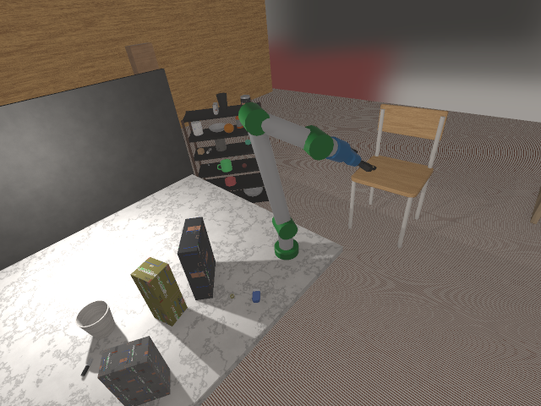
[request] How much distance separates the camera from the box at column 197, row 258?
A) 558 millimetres
B) 823 millimetres
C) 379 millimetres
[reply] B
[request] What distance separates pixel column 120, row 127 from the camera?
A) 1863 millimetres
B) 2704 millimetres
C) 1284 millimetres
[reply] C
[request] Report the depth value at pixel column 193, row 269.
A) 1457 millimetres
B) 847 millimetres
[reply] B
[request] Say whether pixel column 246, row 230 is located less than 2000 millimetres from the camera that shot this.
A) No
B) Yes
[reply] B
[request] If you measured from the camera, would pixel column 369, row 390 or the cup at column 94, row 315 be closer?
A) pixel column 369, row 390
B) the cup at column 94, row 315
[reply] B
[request] From where this photo was taken, how far away is pixel column 28, row 166?
A) 558 millimetres
B) 286 millimetres
C) 1088 millimetres
D) 2122 millimetres
[reply] C
[request] Estimate how far from the lens pixel column 131, row 381 is.
A) 154 millimetres
B) 631 millimetres
C) 312 millimetres
D) 1279 millimetres
[reply] B
